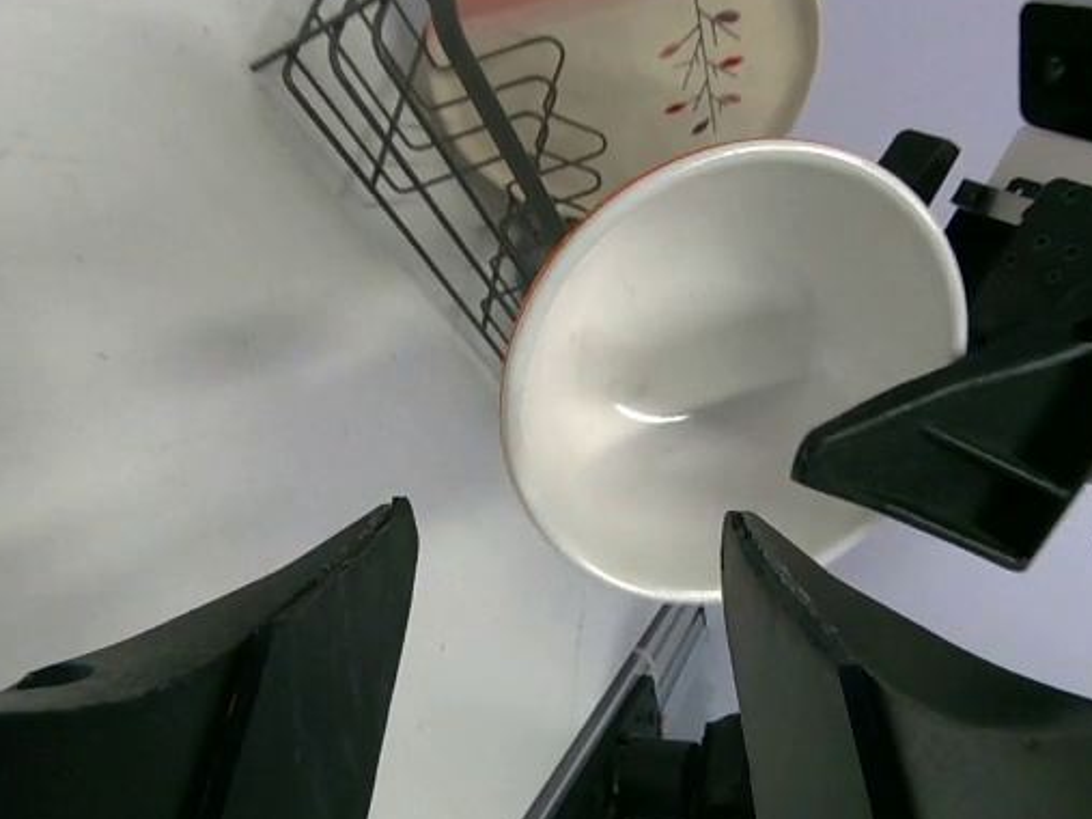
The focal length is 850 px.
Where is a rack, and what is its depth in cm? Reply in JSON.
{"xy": [360, 61], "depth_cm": 41.6}
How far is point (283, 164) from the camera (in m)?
0.36
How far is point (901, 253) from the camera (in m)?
0.20
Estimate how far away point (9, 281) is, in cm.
25.1
